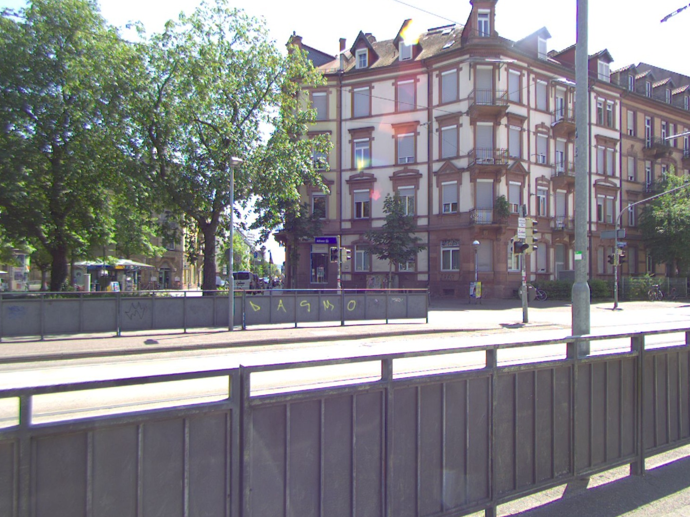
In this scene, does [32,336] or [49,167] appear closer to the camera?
[32,336]

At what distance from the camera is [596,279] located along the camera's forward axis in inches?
1165

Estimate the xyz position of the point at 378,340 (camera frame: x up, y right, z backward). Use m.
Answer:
(-1.79, 0.78, -10.50)

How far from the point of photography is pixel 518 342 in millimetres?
9997

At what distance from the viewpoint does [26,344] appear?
847cm

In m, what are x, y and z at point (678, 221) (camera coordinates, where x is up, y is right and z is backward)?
(2.49, 23.32, -32.18)

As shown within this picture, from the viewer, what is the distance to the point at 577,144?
10.4 ft

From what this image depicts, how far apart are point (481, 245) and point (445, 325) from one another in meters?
19.1

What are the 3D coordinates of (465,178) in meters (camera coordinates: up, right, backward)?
(4.99, 7.89, -30.23)

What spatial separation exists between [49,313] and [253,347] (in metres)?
4.41

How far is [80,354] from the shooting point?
27.1 feet

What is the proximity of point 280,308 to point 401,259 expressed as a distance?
21721mm

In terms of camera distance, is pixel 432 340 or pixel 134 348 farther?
pixel 432 340

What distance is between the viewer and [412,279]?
106 feet

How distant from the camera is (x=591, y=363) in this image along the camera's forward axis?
24.9ft

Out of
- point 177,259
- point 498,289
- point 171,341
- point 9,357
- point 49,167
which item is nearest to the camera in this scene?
point 9,357

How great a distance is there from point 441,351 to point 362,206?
1190 inches

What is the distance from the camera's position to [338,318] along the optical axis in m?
13.0

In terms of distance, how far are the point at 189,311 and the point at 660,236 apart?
3658cm

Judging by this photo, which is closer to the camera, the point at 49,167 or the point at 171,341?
the point at 171,341

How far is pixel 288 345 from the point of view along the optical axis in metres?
9.59

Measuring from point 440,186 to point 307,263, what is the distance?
36.4ft

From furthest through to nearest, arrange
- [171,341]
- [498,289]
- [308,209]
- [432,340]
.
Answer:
[308,209] > [498,289] > [432,340] > [171,341]
